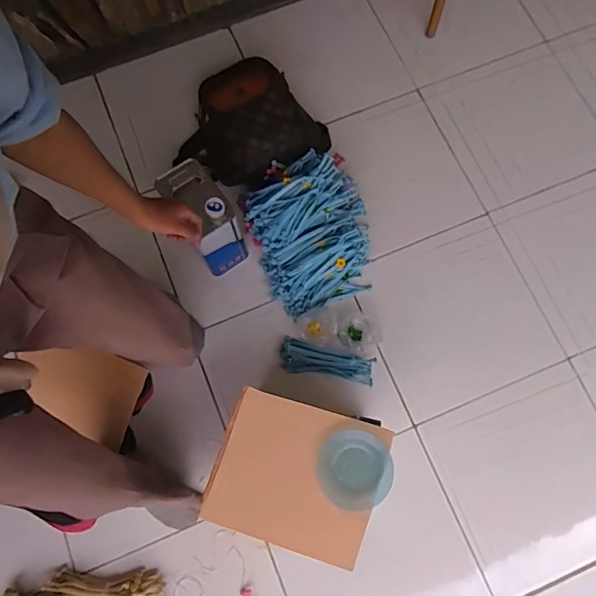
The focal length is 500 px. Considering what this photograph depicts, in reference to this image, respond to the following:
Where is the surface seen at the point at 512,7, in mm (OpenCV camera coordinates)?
(569, -769, 1315)

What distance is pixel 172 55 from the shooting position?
126.5 cm

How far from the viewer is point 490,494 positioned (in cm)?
105.2

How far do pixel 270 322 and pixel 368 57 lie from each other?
734 mm

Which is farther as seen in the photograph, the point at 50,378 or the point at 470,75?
the point at 470,75

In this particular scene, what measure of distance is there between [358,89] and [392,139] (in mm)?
158

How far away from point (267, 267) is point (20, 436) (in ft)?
2.195

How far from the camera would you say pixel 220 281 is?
1.166 m

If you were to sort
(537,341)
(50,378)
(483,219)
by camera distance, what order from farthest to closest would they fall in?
(483,219), (537,341), (50,378)

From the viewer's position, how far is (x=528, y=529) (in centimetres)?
102.9

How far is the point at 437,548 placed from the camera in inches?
41.12

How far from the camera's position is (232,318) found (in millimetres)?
1151

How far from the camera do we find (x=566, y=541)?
1013 mm

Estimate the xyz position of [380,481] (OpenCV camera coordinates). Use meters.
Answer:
(0.137, 0.308, 0.830)

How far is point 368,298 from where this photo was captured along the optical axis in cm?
115.8

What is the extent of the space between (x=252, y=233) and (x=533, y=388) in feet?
2.329

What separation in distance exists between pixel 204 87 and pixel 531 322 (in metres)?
0.913

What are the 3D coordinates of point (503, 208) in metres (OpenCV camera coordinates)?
(0.506, -0.220, 1.219)

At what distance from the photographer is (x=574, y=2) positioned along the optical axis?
130.3cm

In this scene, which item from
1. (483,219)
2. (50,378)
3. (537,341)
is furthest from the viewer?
(483,219)

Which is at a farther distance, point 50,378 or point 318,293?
point 318,293

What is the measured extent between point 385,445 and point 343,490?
103mm

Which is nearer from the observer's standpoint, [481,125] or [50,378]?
[50,378]
